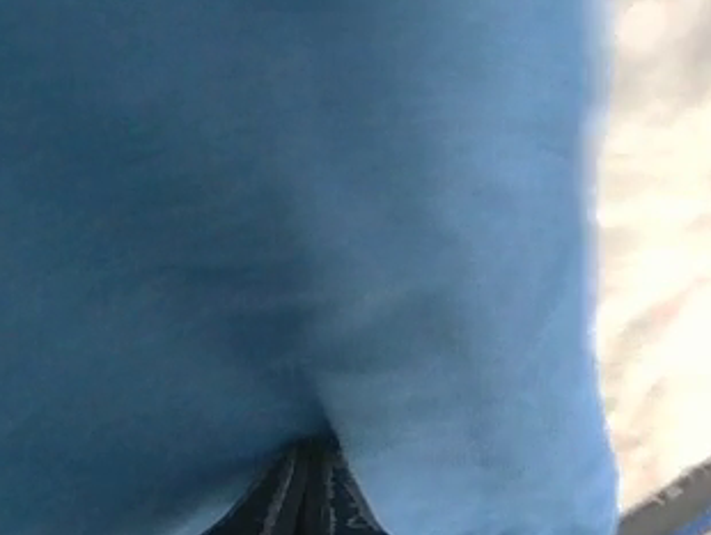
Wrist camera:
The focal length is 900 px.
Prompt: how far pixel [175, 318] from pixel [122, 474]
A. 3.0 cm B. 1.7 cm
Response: A

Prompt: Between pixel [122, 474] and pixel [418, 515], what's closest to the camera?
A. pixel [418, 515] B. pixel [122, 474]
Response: B

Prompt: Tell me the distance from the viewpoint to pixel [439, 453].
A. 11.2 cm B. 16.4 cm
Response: B

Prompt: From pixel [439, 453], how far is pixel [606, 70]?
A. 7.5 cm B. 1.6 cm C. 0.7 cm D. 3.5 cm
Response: A

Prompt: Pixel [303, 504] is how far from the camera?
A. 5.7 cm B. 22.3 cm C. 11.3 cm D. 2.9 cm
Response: C

